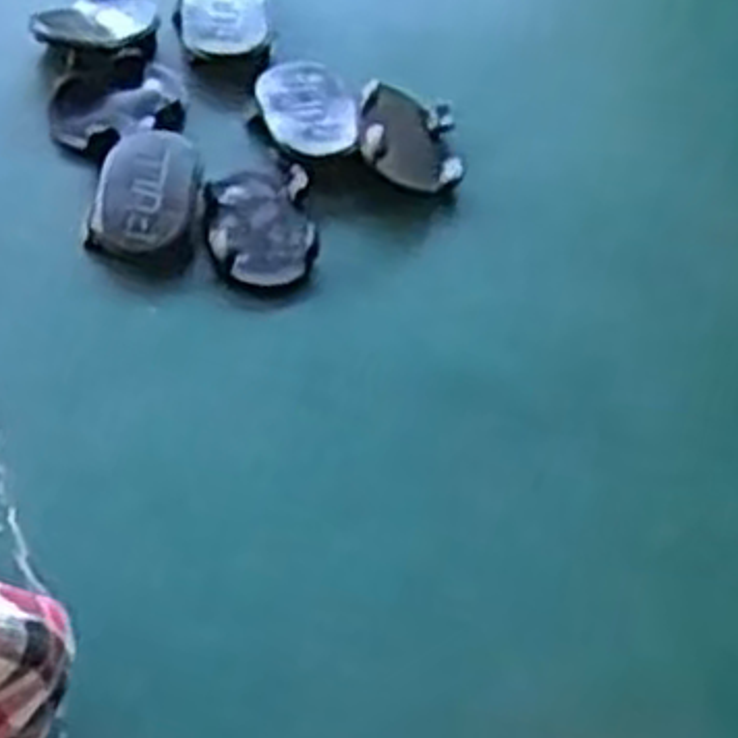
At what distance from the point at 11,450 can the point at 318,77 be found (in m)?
0.158

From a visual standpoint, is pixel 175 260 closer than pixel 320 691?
No

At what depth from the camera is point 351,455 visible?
1.304 feet

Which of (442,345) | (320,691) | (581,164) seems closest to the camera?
(320,691)

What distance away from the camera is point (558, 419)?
1.355ft

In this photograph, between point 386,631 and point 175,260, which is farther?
point 175,260

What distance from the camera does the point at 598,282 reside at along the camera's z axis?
446mm

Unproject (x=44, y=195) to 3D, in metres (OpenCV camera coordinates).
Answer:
(-0.097, -0.052, 0.441)

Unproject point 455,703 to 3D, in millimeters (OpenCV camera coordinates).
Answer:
(20, 78, 364)

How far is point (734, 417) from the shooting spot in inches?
16.49

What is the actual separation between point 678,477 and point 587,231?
0.088 metres

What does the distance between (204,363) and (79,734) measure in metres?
0.107

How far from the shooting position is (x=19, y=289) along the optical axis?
1.381 feet

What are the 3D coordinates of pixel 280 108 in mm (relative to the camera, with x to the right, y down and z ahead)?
(-27, -81, 463)

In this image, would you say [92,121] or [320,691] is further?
[92,121]

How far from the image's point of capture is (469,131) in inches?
18.74

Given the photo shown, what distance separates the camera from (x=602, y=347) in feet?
1.412

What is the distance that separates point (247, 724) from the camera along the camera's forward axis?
35.2cm

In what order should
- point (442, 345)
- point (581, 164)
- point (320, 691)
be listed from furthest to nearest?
point (581, 164) → point (442, 345) → point (320, 691)

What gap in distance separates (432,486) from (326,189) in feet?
0.324

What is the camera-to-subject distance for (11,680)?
0.291 meters

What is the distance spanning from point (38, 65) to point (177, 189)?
0.079 meters

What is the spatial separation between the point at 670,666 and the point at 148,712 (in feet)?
0.411
